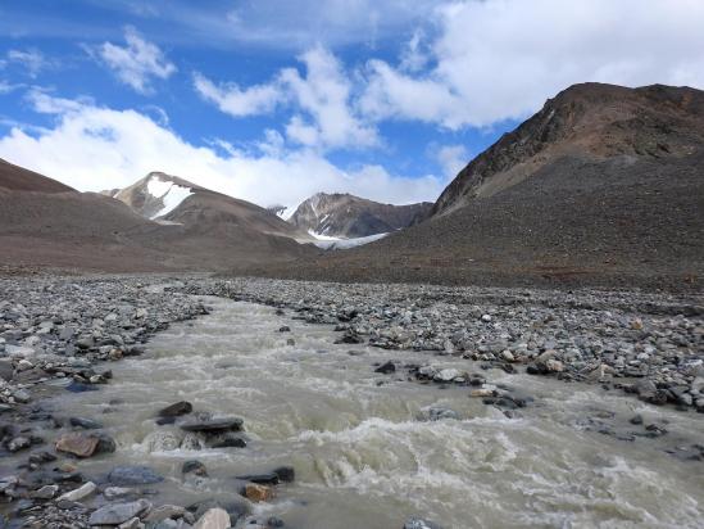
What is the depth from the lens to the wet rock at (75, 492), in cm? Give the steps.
Opposite edges: (58, 501), (94, 483)
Physical size across the line of sight: about 39.3 cm
Size in the image = sqrt((94 - 58)^2 + (501 - 483)^2) = 40 px
Focal length: about 540 px
Depth = focal length * physical size / size in the image = 540 * 39.3 / 40 = 530.5 cm
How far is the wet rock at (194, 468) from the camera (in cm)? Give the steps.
Opposite edges: (181, 468), (207, 471)
Physical size across the line of sight: about 30.5 cm
Size in the image = sqrt((207 - 181)^2 + (471 - 468)^2) = 26 px
Depth = focal length * physical size / size in the image = 540 * 30.5 / 26 = 633.5 cm
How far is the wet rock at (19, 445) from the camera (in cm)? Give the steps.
Opposite edges: (7, 447), (31, 439)
Physical size across the line of sight: about 29.8 cm
Size in the image = sqrt((31 - 7)^2 + (447 - 439)^2) = 25 px
Depth = focal length * physical size / size in the image = 540 * 29.8 / 25 = 643.7 cm
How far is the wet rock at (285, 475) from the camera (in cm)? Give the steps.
Opposite edges: (273, 472), (295, 472)
Physical size across the line of sight: about 26.0 cm
Size in the image = 295 - 273 = 22 px
Depth = focal length * physical size / size in the image = 540 * 26.0 / 22 = 638.2 cm
